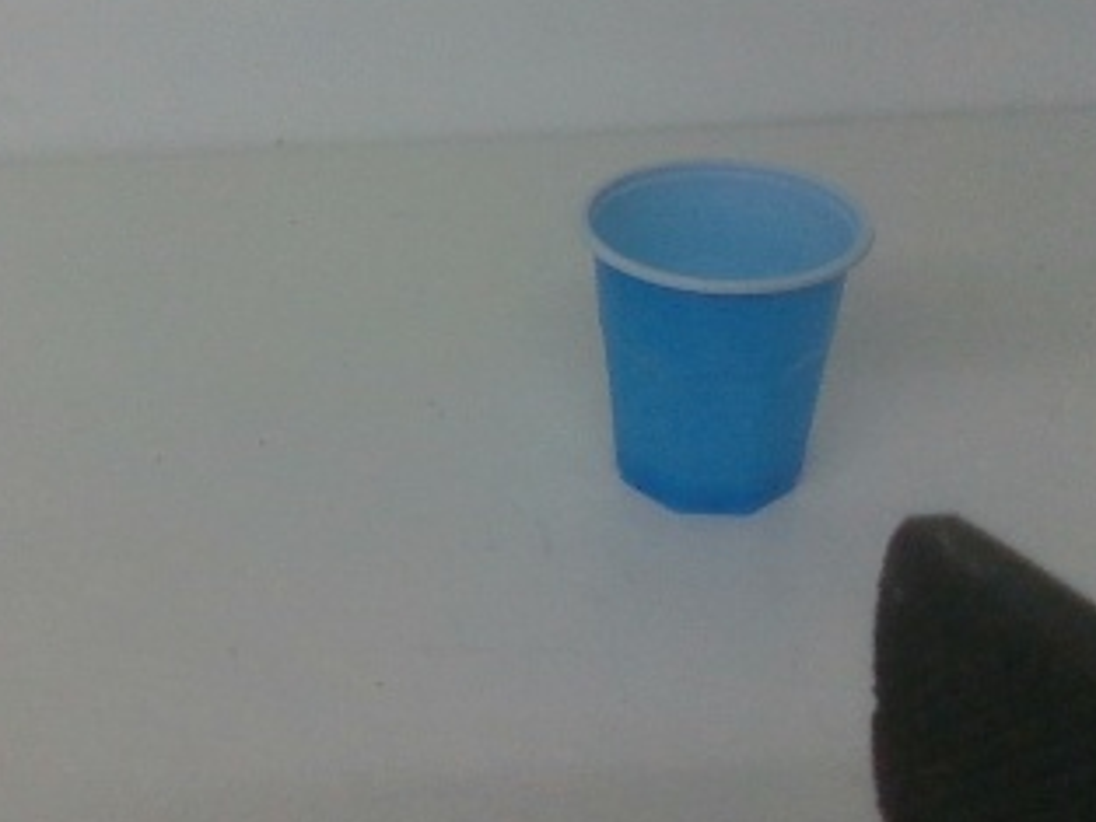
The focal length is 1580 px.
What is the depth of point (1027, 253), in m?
0.53
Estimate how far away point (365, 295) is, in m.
0.53
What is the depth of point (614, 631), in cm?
37.4
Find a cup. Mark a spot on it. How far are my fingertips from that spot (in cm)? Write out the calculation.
Where the fingertips would meet: at (410, 629), depth ≈ 11.9 cm
Cup: at (730, 239), depth ≈ 42.5 cm
Forward = object depth − fingertip depth = 42.5 − 11.9 = 30.6 cm
Right of the fingertips ≈ 9.5 cm
Down from the fingertips ≈ -3.1 cm
Straight-line distance = √(forward² + right² + down²) = √(30.6² + 9.5² + (-3.1)²) = 32.2 cm
